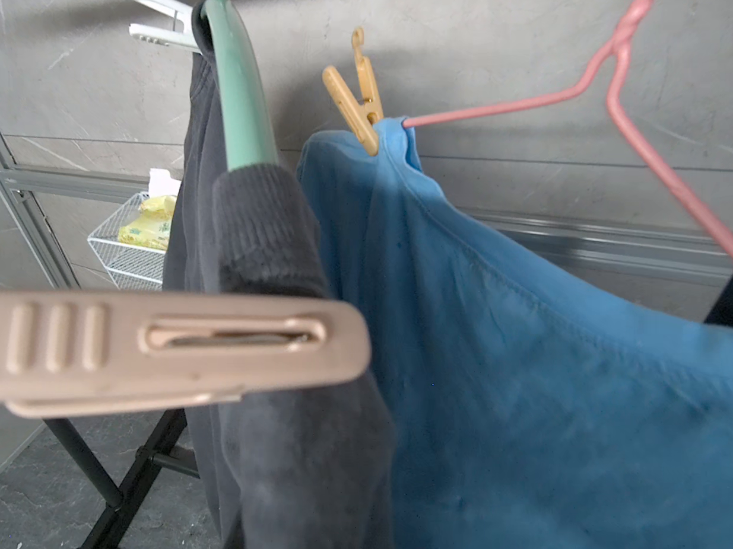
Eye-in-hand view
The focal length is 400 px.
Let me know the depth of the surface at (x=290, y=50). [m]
Approx. 0.374 m.

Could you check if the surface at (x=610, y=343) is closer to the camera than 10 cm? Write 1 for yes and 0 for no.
0

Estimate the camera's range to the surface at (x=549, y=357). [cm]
Approx. 19.8 cm.

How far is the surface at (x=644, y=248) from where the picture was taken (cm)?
Approx. 37.9 cm.

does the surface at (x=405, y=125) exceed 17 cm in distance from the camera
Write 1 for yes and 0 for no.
1

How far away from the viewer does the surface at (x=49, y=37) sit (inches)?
Approx. 17.4 in.

